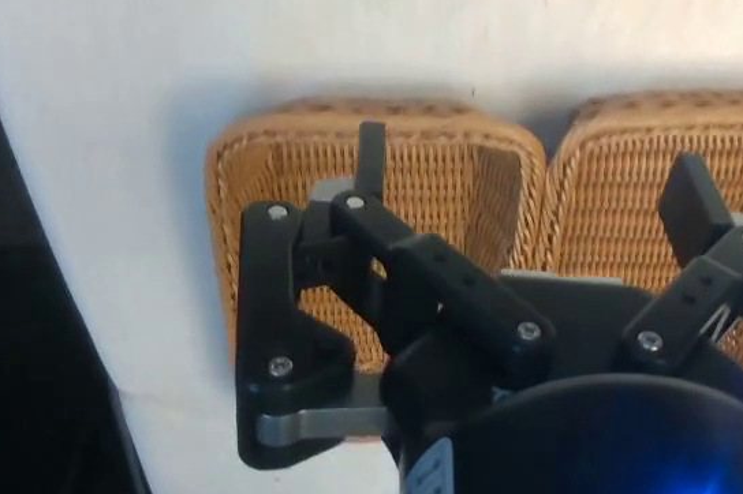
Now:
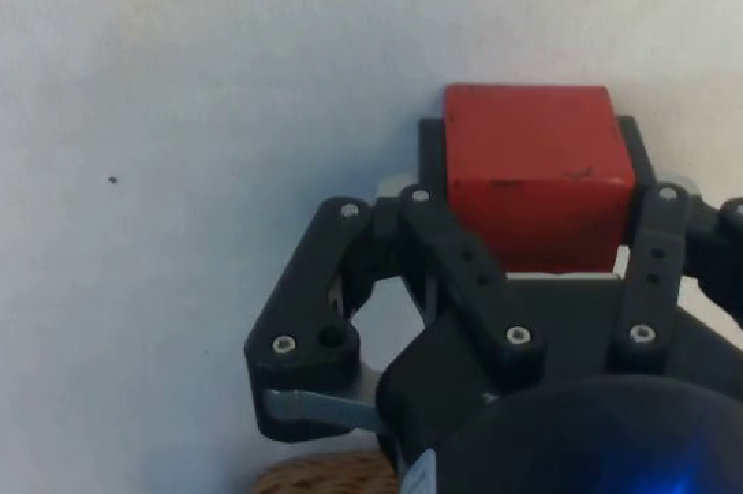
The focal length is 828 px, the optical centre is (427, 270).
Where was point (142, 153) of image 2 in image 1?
out of view
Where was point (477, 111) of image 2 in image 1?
out of view
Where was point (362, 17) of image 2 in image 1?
out of view
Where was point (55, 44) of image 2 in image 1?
out of view
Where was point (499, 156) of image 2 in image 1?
out of view
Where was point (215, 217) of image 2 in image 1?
out of view
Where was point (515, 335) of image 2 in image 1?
moved
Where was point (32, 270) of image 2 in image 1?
out of view
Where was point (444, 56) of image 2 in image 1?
out of view
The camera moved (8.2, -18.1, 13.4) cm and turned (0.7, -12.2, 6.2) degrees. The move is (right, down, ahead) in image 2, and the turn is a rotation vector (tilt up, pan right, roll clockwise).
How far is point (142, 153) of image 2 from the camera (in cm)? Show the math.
Match in image 1: out of view, so can't triangulate
Estimated depth ≈ 26.9 cm
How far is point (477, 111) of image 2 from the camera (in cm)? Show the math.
Match in image 1: out of view, so can't triangulate
Estimated depth ≈ 24.3 cm
